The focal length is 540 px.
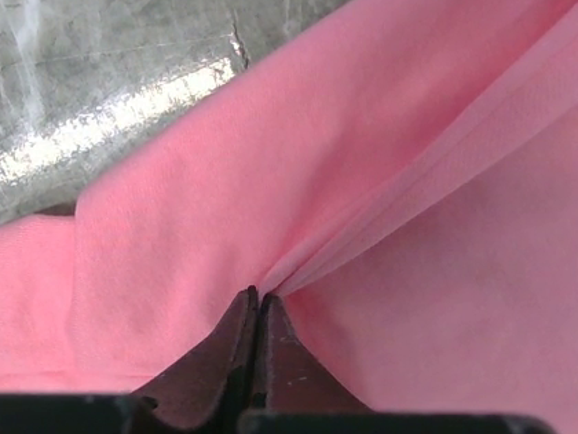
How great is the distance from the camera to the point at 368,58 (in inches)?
5.73

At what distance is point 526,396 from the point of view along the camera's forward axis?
0.586ft

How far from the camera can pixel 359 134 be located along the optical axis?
151 millimetres

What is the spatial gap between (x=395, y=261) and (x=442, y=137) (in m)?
0.040

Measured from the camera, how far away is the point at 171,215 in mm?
154

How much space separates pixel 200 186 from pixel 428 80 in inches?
2.74

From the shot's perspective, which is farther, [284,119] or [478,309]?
[478,309]

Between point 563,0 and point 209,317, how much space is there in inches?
5.23

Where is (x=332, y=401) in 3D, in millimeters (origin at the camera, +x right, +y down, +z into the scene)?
(6, 27, 78)

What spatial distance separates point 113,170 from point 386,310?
94 millimetres

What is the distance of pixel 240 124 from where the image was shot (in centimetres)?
15.0

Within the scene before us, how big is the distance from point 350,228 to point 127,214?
2.53 inches

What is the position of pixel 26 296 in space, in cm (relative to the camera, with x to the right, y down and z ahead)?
(-8.0, 2.4, 16.2)

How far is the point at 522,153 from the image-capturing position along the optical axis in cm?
15.7

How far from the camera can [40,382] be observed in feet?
0.565

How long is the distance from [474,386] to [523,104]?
0.302 feet

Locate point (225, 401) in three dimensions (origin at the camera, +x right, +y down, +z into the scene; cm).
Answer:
(-0.9, 2.6, 7.5)

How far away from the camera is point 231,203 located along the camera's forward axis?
0.506 ft

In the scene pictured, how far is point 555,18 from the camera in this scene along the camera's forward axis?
148 mm
